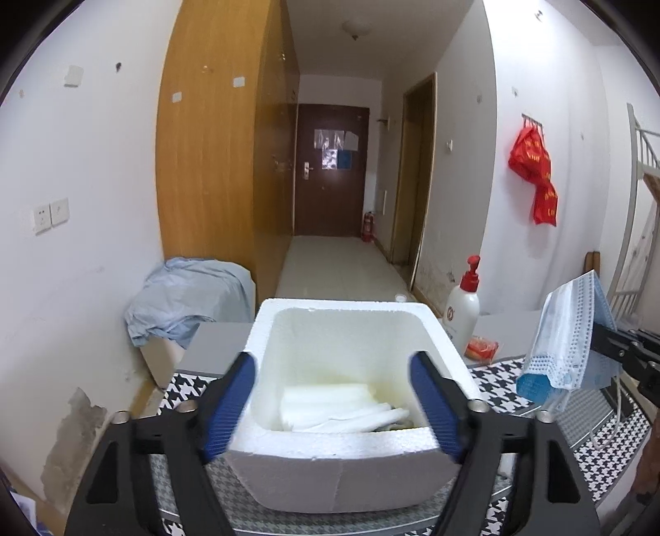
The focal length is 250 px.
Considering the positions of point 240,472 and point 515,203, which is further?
point 515,203

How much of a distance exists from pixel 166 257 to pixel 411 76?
2.826 meters

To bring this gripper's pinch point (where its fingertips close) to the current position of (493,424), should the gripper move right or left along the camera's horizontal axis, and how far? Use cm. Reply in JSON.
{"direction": "right", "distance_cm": 5.0}

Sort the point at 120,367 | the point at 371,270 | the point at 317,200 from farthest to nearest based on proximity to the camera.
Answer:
the point at 317,200
the point at 371,270
the point at 120,367

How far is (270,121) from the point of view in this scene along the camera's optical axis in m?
1.402

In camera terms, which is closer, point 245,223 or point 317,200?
point 245,223

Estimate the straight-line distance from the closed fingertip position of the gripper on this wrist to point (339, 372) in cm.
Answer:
17.1

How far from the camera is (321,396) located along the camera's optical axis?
270 millimetres

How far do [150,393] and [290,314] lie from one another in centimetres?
135.5

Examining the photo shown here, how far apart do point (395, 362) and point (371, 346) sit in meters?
0.035

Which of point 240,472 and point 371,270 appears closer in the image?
point 240,472

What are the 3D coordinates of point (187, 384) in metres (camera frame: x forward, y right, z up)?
(0.333, -0.229, -0.154)

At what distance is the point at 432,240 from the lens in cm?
192.6

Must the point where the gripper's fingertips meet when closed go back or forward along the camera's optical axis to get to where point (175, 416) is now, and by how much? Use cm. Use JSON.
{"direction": "back", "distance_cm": 6.8}

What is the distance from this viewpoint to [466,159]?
1330 mm

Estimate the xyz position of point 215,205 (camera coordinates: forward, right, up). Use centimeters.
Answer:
(119.3, -61.5, 43.0)

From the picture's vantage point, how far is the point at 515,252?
1.297m

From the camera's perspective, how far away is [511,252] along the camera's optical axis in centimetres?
129.5

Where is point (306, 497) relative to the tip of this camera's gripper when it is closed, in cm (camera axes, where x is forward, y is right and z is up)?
(1.8, -2.0, -13.1)

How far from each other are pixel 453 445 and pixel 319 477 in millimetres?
106

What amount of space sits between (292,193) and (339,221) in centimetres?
83.4

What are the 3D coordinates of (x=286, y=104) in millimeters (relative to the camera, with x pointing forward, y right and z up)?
(1997, -443, 1794)

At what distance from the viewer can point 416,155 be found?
2390 millimetres

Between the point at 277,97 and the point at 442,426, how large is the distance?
2.103 meters

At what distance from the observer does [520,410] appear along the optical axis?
29.0 cm

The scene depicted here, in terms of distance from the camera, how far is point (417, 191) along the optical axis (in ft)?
8.420

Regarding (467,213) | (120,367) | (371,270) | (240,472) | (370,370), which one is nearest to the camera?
(240,472)
